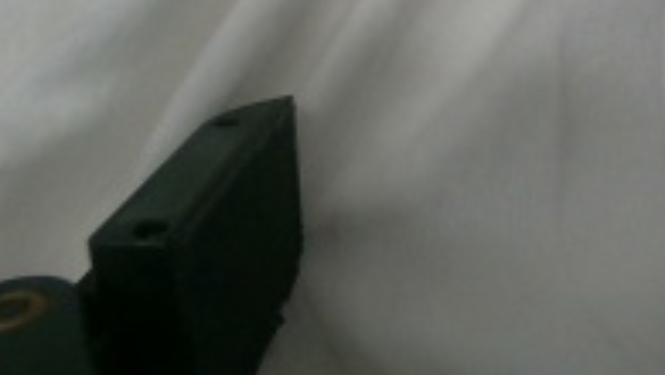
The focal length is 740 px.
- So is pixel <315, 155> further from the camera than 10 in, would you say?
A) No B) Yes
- A
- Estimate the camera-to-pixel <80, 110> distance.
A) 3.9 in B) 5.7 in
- B
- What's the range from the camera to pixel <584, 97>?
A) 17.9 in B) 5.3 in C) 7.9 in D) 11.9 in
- B
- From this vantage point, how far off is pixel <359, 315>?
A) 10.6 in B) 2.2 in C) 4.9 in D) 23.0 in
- C
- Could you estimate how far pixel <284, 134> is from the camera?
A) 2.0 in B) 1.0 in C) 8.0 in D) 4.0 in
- D
